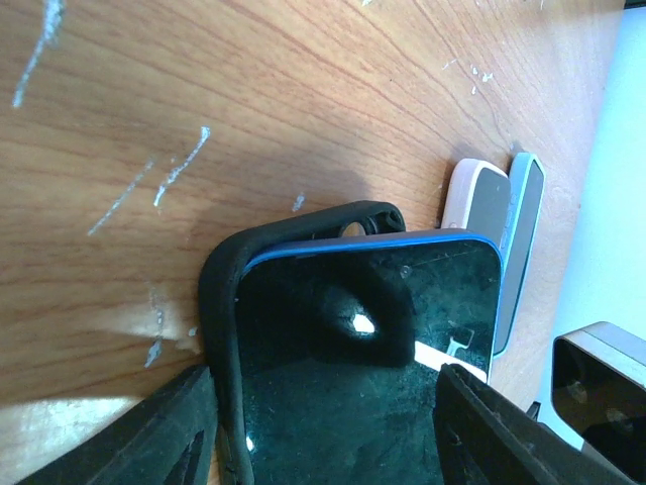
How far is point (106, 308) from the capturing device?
2.95 inches

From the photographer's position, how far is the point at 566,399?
15.9cm

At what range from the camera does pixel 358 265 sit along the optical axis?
3.77 inches

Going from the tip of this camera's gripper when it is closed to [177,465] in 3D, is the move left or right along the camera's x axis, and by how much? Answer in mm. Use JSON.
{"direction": "left", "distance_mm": 29}

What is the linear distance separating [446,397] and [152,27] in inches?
3.74

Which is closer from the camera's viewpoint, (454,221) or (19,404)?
(19,404)

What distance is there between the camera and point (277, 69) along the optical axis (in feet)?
0.32

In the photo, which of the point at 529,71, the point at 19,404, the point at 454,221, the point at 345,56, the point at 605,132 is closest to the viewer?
the point at 19,404

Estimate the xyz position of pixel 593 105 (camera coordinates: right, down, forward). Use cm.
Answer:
(39.2, -19.8, 56.1)

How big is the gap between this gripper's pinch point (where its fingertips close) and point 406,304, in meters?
0.03

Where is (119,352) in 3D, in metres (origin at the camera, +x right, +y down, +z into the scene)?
(-0.040, 0.022, 0.079)

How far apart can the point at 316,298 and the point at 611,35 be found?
0.73m

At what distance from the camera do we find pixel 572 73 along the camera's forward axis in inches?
15.73

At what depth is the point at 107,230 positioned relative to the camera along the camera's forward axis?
2.86 inches

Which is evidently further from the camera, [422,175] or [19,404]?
[422,175]

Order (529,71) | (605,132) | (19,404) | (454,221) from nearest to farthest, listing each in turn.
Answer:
(19,404) < (454,221) < (529,71) < (605,132)

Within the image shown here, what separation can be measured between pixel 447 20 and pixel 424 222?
3.36 inches

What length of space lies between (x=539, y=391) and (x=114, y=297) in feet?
2.63

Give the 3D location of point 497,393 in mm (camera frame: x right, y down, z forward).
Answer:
(33, 28, 74)

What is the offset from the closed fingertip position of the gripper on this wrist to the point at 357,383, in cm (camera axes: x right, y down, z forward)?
(0.9, 0.2, 0.9)

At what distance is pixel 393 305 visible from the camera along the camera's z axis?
0.10 metres

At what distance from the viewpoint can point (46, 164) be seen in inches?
2.49

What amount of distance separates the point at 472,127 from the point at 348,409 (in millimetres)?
164

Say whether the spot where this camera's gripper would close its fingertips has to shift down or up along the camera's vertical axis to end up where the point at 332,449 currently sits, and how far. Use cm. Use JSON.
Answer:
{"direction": "down", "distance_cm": 2.0}

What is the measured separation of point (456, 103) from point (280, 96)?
0.389ft

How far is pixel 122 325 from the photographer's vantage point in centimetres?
7.8
